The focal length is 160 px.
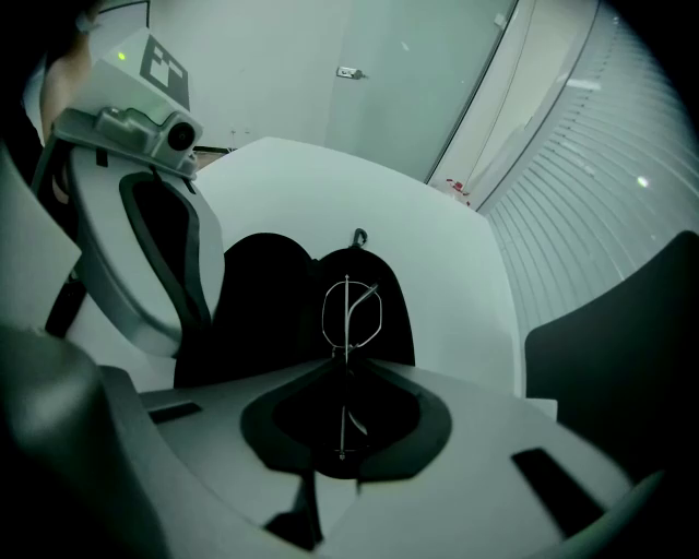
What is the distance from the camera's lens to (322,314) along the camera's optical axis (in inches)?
5.37

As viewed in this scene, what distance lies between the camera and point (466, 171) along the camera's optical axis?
951 millimetres

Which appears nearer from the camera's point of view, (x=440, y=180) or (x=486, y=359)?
(x=486, y=359)

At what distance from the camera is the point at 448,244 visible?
0.724ft

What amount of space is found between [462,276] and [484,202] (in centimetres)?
30.4

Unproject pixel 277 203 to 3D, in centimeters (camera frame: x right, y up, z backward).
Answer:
(-9.7, 10.0, -19.8)

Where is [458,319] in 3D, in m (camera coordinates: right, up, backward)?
(0.118, -0.045, -0.160)

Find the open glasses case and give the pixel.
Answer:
[262,318]

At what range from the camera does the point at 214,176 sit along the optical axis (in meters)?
0.211

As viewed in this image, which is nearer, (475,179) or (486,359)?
(486,359)

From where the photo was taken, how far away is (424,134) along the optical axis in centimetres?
79.1

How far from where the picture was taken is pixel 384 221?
0.711ft

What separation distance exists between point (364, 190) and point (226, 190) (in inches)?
8.52

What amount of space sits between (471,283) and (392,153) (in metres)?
1.162

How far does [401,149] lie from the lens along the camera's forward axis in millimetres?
913

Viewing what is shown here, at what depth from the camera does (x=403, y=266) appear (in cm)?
18.1

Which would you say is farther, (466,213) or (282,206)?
(466,213)

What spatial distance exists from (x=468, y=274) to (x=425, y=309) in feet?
0.327
